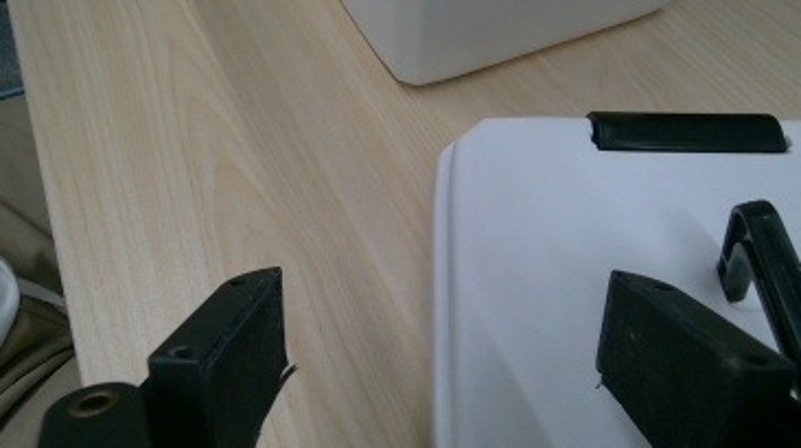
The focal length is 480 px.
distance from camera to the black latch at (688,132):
17.0 centimeters.
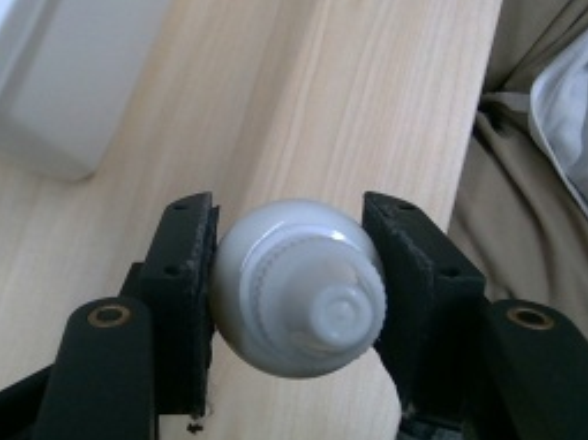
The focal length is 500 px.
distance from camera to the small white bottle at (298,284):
7.8 centimeters.
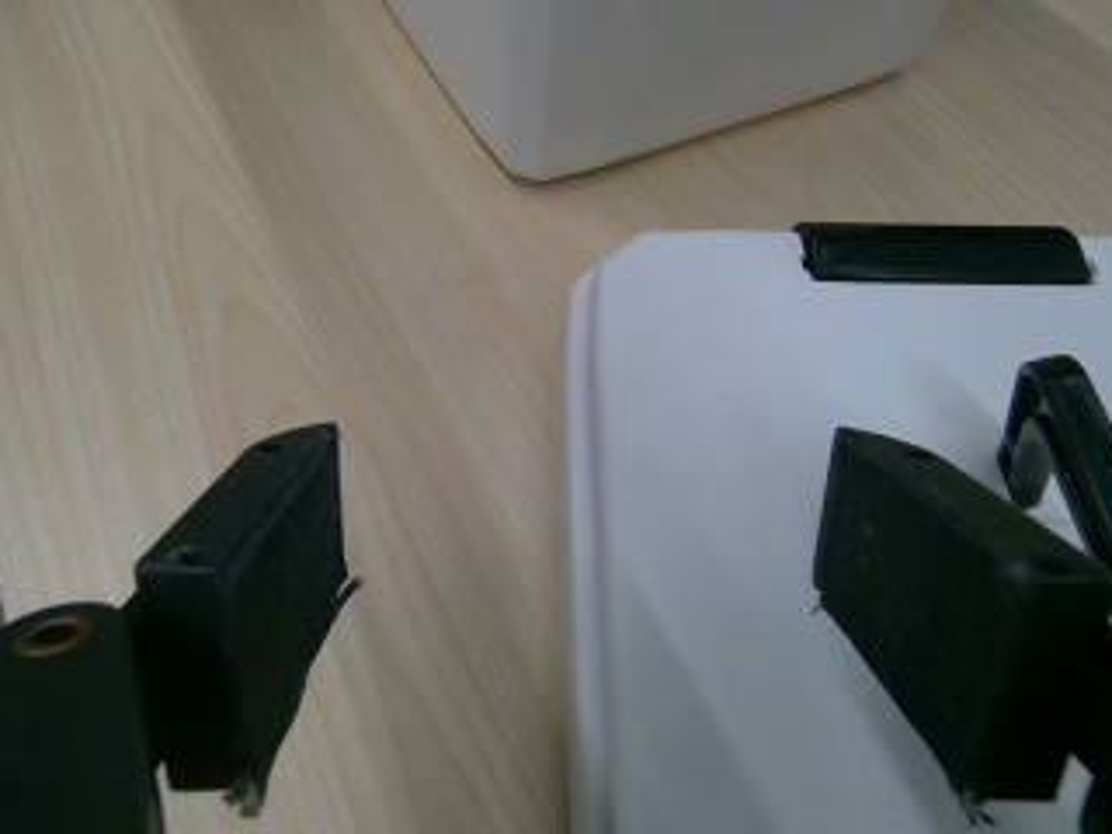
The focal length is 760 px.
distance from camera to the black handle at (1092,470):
11.1 centimeters.
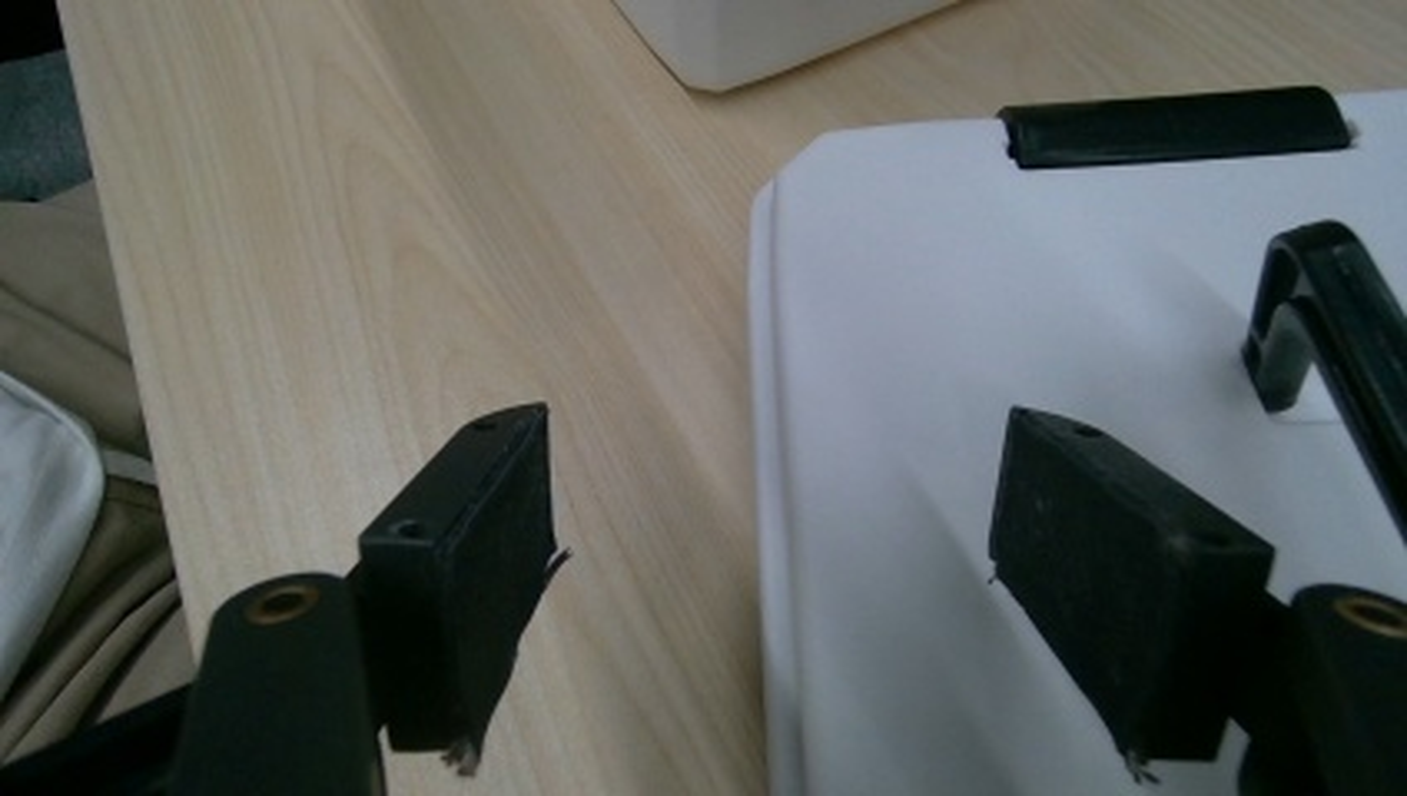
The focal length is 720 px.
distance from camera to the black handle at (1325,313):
9.0 centimeters.
